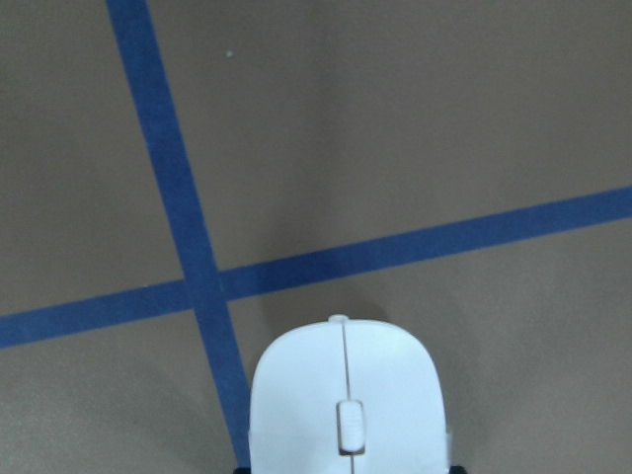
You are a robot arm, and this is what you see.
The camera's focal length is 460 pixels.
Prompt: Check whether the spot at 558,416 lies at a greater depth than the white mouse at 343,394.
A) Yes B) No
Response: A)

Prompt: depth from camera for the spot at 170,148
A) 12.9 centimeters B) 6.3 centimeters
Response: A)

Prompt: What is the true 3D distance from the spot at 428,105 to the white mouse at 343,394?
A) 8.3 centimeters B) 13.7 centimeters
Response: A)

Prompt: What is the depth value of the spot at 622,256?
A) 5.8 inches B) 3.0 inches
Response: A)

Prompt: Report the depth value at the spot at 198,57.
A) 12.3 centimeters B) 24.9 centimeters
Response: A)

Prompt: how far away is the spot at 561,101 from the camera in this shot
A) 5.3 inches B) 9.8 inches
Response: A)

